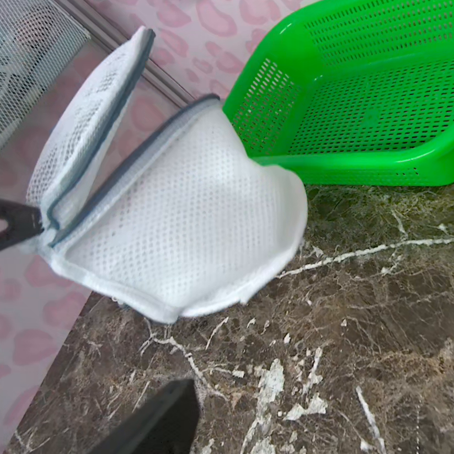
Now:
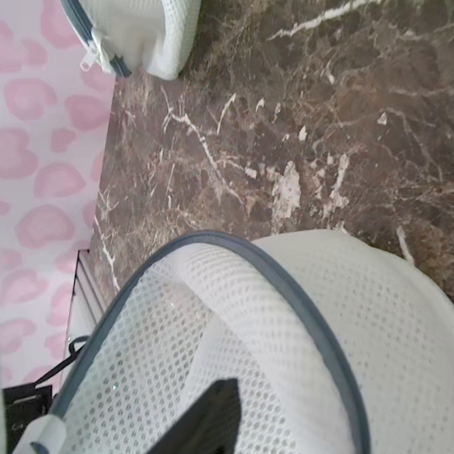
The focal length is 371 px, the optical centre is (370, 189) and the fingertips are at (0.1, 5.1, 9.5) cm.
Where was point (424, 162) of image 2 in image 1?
[370, 344]
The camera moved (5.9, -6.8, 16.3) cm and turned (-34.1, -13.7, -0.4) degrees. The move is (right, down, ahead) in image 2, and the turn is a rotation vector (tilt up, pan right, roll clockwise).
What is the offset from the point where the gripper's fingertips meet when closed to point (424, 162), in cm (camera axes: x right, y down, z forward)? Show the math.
Same point in image 1: (370, 344)
Lens distortion: small, but non-square pixels can throw off triangulation
Estimated depth: about 19.0 cm
Right of the camera = (x - centre x) * depth / focal length = (424 - 370) * 19.0 / 371 = 2.8 cm
Down from the camera = (y - centre y) * depth / focal length = (162 - 189) * 19.0 / 371 = -1.4 cm
From the fingertips = (right, down, depth) - fingertips = (2.8, -1.4, 19.0) - (0.1, 5.1, 9.5) = (2.7, -6.5, 9.5) cm
Would closing now pinch that exact spot? no
